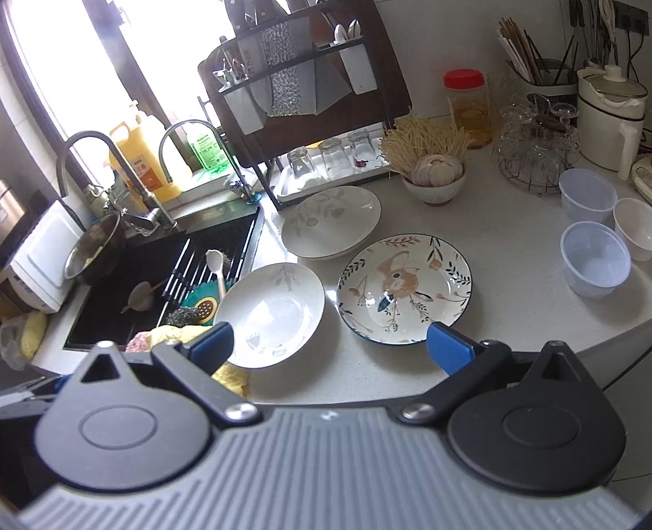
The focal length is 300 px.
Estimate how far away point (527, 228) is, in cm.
41.3
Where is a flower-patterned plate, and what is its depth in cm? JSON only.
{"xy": [406, 282], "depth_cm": 41.7}
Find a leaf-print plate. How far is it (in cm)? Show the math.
Pixel: (333, 219)
Endpoints: (285, 246), (378, 199)
Span in pixels = √((378 − 285)² + (246 − 199)²) = 104 px
True span ≈ 18.4 cm
Distance = focal length × true span / span in pixels = 300 × 18.4 / 104 = 53.1 cm
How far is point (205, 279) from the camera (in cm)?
72.1
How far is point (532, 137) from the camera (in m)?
0.404
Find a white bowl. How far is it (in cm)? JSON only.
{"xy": [582, 244], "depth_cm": 33.2}
